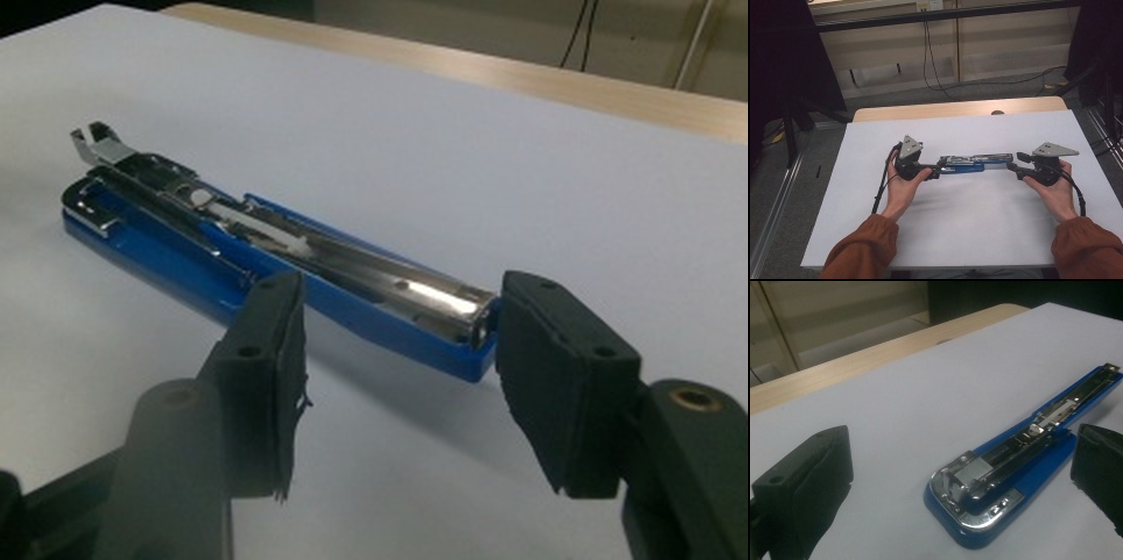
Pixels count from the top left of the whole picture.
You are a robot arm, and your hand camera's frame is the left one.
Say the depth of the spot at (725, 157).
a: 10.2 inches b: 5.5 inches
a
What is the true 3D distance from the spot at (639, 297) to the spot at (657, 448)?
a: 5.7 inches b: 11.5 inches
a
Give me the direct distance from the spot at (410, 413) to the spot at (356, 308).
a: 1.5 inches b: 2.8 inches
a
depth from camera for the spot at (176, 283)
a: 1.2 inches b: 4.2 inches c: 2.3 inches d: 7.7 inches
d
